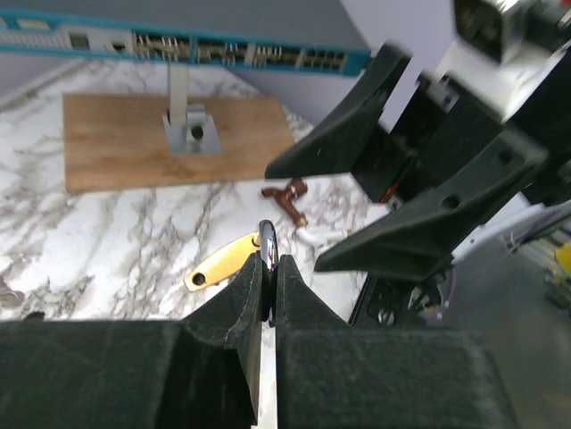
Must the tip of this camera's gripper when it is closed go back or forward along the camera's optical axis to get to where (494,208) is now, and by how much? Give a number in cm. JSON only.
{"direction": "forward", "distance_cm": 4.0}

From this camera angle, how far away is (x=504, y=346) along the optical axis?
68.0 centimetres

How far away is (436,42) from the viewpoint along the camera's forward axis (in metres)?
0.632

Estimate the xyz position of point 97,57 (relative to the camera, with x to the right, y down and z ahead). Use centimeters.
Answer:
(-20.3, -17.2, 36.9)

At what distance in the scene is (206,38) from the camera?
385 millimetres

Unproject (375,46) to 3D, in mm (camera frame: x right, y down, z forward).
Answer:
(172, -338, 683)

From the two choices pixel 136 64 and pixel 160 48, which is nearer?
pixel 160 48

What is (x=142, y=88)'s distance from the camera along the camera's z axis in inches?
28.74

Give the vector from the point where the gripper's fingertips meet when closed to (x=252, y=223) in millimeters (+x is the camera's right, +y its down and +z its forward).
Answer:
(-58, -9, 497)

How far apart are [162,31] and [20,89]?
17.96 inches

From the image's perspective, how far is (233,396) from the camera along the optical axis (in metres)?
0.060

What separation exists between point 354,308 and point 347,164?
407mm

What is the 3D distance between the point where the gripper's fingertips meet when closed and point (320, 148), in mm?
121

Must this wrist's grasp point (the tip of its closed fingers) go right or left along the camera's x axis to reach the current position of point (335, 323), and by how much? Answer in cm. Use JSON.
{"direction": "right", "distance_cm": 1.7}

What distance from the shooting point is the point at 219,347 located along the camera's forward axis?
4.4 centimetres

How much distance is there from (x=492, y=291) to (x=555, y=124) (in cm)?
62.4

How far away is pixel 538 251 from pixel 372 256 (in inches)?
34.09

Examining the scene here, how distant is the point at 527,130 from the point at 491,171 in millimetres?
93

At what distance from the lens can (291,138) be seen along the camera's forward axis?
0.775 metres

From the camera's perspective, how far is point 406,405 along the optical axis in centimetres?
3.1

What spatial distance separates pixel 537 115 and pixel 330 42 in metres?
0.290

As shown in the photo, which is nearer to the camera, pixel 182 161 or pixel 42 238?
pixel 42 238

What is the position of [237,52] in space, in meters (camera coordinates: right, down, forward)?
(-0.059, -0.196, 0.410)

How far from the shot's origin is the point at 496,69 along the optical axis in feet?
0.652

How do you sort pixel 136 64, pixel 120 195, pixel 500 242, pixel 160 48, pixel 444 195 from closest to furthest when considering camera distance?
pixel 444 195, pixel 160 48, pixel 120 195, pixel 136 64, pixel 500 242

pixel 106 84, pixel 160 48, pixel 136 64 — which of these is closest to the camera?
pixel 160 48
